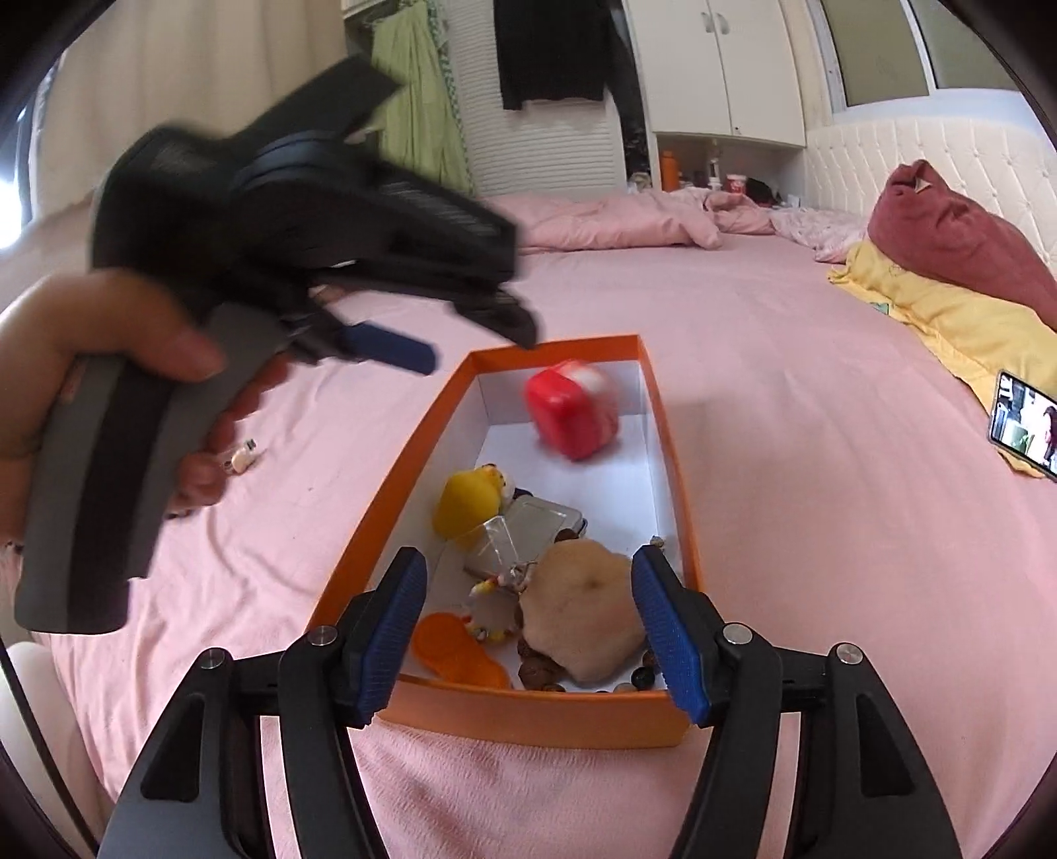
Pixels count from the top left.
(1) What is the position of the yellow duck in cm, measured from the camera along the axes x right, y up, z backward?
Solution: -2.8, -2.7, -20.2
